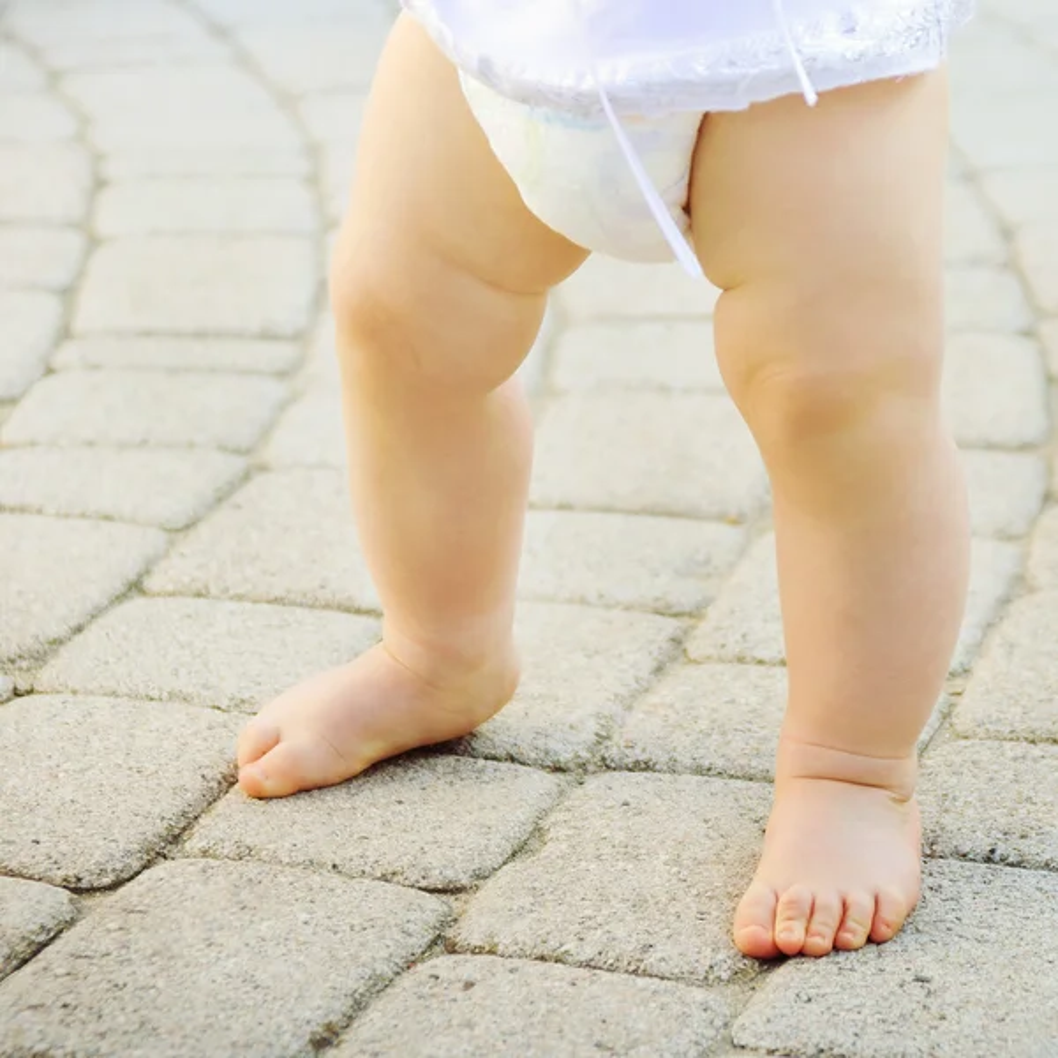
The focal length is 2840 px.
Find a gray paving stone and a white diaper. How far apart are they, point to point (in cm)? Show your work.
Gray paving stone: pixel (390, 824), depth ~ 120.3 cm
White diaper: pixel (591, 170), depth ~ 106.3 cm
Offset across the image ~ 27.2 cm
Depth offset = 120.3 - 106.3 = 14.0 cm
Total distance = sqrt(offset across the image**2 + depth offset**2) = sqrt(27.2**2 + 14.0**2) = 30.6 cm
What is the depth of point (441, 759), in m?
1.27
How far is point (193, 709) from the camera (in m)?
1.31
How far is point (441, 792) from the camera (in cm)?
123.6
